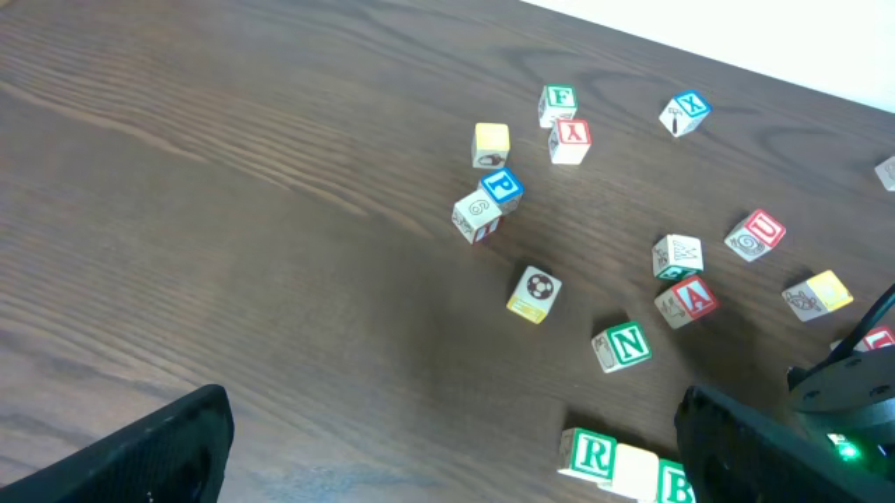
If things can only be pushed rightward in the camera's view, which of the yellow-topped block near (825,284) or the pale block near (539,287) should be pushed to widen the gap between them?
the yellow-topped block
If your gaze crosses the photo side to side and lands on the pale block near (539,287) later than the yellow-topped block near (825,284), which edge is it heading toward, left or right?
left
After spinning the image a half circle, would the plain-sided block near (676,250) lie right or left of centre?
left
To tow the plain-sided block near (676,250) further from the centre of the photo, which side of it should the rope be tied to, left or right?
right
